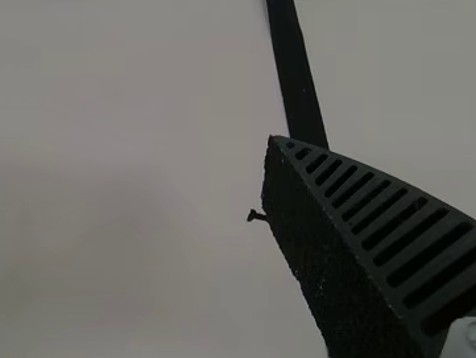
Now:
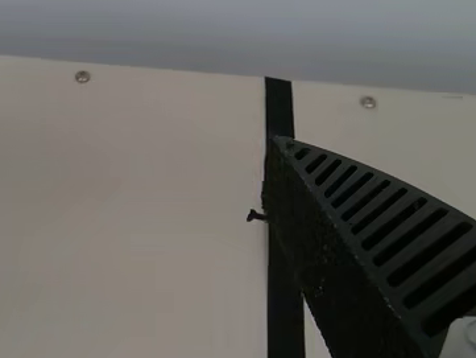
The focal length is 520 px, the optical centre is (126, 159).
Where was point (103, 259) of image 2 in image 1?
[118, 27]
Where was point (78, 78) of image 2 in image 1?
out of view
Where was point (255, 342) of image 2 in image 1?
[263, 69]
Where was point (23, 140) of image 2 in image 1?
out of view
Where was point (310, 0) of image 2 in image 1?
out of view
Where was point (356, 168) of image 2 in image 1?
on the gripper
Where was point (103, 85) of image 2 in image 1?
out of view
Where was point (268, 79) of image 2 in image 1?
out of view
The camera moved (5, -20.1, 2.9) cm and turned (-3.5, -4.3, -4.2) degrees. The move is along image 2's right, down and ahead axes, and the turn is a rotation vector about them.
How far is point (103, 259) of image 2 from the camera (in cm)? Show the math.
Match in image 1: (118, 27)
Lens distortion: small
Corrected for the turn = (118, 27) rotated by (3.5, 4.3, 4.2) degrees = (168, -7)
Disparity in y = -7 - 259 = -266 px
Pixels from centre = -7 - 159 = -166 px
Depth = (focal length * move down - pixels from centre * move ahead) / disparity = (520 * (-20.1) - (-166) * 2.9) / (-266) = (-10452 - (-481.4)) / (-266) = -9970.6 / (-266) = 37.5 cm
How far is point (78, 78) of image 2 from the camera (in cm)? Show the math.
Match in image 1: out of view, so can't triangulate
Depth ~ 47.2 cm
